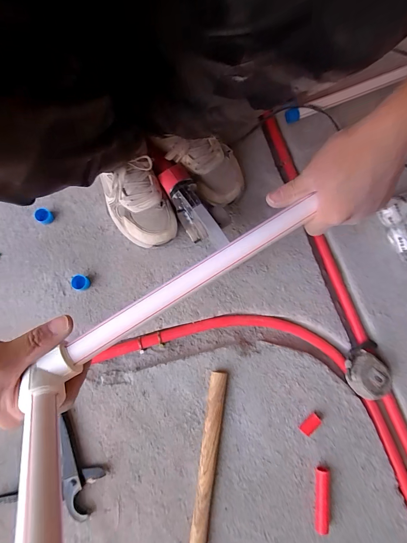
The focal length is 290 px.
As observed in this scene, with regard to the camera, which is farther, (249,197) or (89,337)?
(249,197)

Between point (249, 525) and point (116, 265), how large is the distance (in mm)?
493

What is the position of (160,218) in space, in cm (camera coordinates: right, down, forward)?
(-7.8, -9.6, 52.0)

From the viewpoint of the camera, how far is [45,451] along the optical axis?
0.675 feet

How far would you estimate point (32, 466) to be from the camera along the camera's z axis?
7.71 inches

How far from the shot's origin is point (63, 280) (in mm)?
550

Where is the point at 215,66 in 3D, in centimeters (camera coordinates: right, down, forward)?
(1.1, -18.8, 26.1)

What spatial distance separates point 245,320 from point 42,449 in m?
0.390

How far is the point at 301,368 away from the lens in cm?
51.1

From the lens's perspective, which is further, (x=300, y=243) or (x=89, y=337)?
(x=300, y=243)

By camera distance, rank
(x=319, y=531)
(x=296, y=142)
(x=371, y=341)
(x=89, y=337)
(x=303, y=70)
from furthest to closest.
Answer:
(x=296, y=142) > (x=371, y=341) > (x=319, y=531) > (x=89, y=337) > (x=303, y=70)

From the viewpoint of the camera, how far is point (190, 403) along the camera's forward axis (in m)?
0.498

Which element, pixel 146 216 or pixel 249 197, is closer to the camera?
pixel 146 216

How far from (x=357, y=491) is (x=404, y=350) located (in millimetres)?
251

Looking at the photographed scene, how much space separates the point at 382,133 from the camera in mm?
255

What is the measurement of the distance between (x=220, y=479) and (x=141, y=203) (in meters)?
0.489

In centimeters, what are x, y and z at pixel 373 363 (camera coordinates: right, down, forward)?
(29.0, 15.7, 48.6)

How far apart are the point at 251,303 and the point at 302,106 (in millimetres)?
420

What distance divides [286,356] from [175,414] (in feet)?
0.725

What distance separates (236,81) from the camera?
269 millimetres

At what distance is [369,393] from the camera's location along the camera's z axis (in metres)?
0.467

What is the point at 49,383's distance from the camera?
0.252 metres

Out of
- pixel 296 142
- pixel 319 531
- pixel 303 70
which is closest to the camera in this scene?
pixel 303 70
